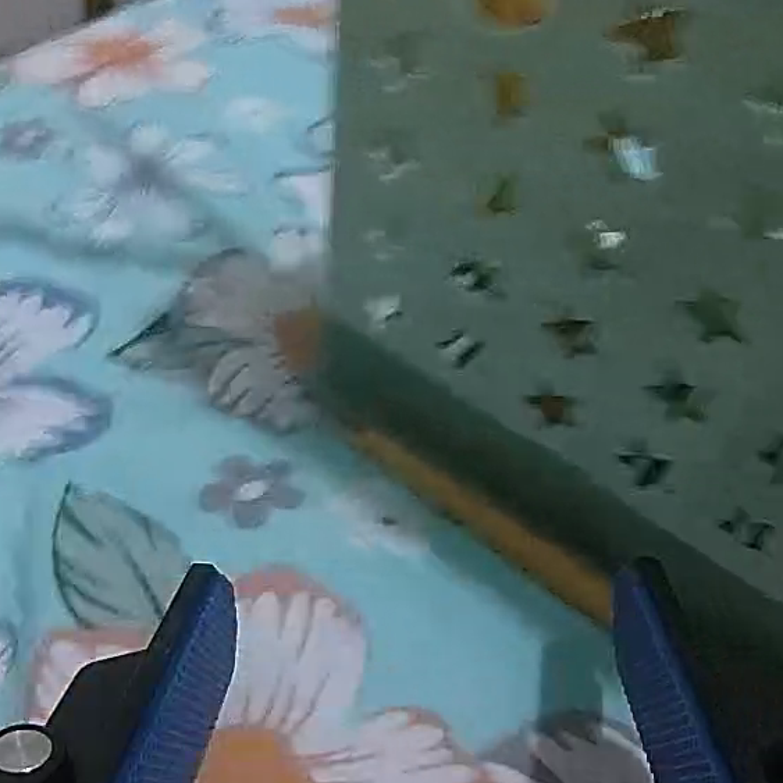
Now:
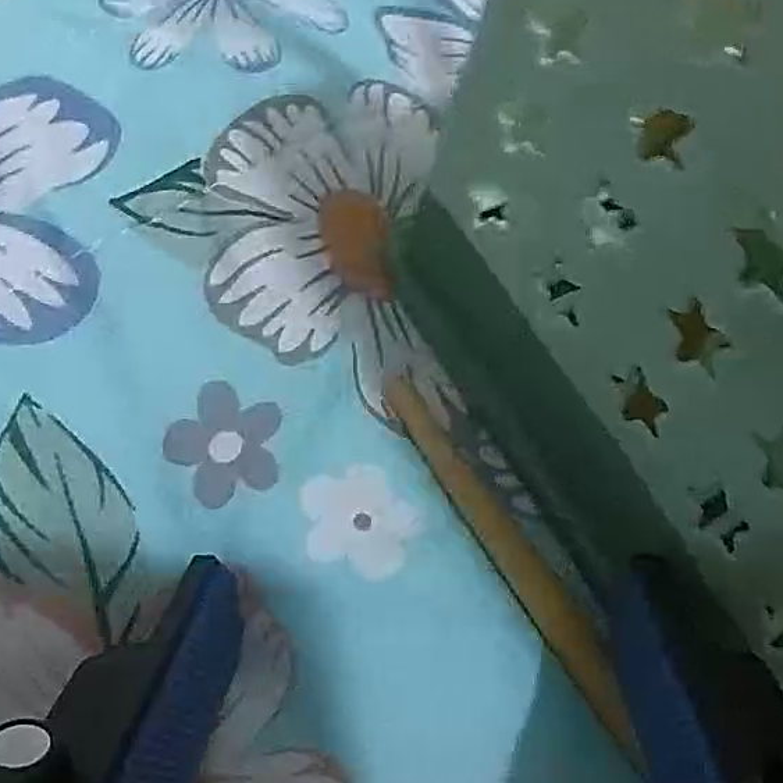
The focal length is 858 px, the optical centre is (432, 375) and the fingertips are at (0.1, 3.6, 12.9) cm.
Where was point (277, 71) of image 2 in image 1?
[210, 235]
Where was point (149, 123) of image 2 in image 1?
[120, 293]
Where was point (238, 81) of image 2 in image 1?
[181, 249]
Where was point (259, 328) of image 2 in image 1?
[256, 415]
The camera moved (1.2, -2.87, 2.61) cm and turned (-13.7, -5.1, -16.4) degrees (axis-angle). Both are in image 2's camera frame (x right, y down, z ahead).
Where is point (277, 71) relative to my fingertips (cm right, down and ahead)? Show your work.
Match in image 1: (210, 235)
Lens distortion: too large to triangulate
Estimated depth ≈ 14.9 cm
Right of the camera ≈ -2.9 cm
Down from the camera ≈ -5.6 cm
From the fingertips = (right, down, depth) − fingertips = (-2.9, -5.6, 14.9) − (0.1, 3.6, 12.9) = (-3.0, -9.2, 2.0) cm
Would closing now pinch that exact spot? no
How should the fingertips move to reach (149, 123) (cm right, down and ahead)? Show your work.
Match in image 1: (120, 293)
Lens distortion: too large to triangulate
Estimated depth ≈ 13.7 cm
Right of the camera ≈ -4.9 cm
Down from the camera ≈ -4.3 cm
From the fingertips = (right, down, depth) − fingertips = (-4.9, -4.3, 13.7) − (0.1, 3.6, 12.9) = (-5.0, -7.9, 0.8) cm
Would closing now pinch that exact spot? no
